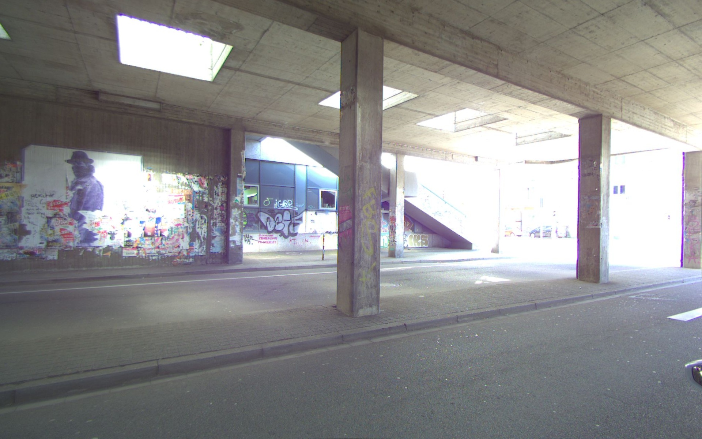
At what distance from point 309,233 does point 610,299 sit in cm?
1289

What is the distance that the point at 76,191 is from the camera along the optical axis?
33.5ft

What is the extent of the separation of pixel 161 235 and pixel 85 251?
1.97 m

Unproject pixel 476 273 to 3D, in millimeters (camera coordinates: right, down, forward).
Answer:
(3689, 1468, 10839)

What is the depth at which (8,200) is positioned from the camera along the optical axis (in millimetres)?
9458

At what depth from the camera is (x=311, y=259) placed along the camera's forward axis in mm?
13780

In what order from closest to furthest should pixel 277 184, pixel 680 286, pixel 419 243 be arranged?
pixel 680 286
pixel 277 184
pixel 419 243

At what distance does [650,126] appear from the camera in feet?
34.6

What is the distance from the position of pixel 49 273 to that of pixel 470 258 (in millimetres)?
15046

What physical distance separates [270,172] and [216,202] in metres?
4.91

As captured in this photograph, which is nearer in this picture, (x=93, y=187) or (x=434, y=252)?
(x=93, y=187)

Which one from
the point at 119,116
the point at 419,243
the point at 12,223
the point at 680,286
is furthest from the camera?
the point at 419,243

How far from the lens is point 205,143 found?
11979 millimetres

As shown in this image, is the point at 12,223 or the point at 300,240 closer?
the point at 12,223

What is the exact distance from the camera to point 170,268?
34.7ft

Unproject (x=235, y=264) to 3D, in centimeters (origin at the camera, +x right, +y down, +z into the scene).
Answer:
(-376, 130, 1145)

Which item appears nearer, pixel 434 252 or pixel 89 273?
pixel 89 273

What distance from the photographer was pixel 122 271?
983 centimetres

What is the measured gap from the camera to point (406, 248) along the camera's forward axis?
1892 centimetres

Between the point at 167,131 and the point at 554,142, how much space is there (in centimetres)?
1501

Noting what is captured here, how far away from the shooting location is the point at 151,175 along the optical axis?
11176mm

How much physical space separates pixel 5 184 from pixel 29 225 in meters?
1.13

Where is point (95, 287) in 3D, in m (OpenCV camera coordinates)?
(-5.65, 1.37, 7.88)
